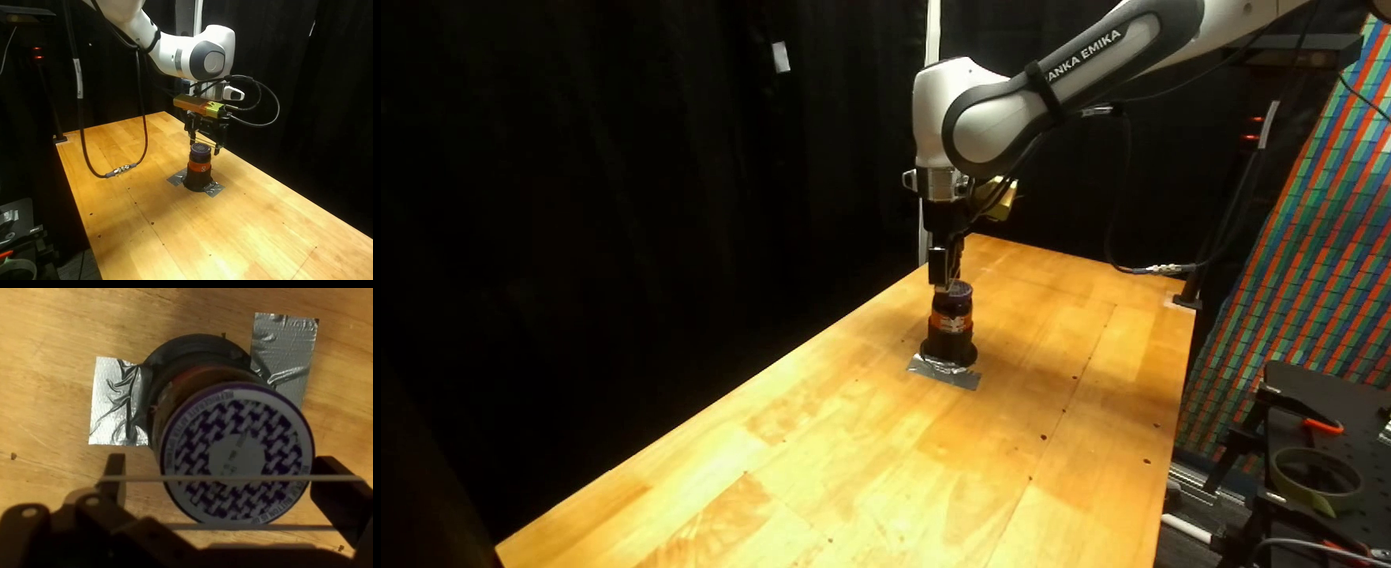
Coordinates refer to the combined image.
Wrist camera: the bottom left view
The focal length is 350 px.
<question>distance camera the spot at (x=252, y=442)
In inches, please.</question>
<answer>Close to 5.8 in.</answer>
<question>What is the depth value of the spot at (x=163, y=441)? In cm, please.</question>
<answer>The depth is 14.5 cm.</answer>
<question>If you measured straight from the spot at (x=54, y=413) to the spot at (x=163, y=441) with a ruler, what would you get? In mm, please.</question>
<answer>approx 161 mm</answer>
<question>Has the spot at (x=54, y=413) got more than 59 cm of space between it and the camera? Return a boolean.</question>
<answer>false</answer>
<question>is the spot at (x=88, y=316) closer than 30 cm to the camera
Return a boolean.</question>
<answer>true</answer>
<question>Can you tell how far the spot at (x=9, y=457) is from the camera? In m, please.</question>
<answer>About 0.279 m from the camera.</answer>
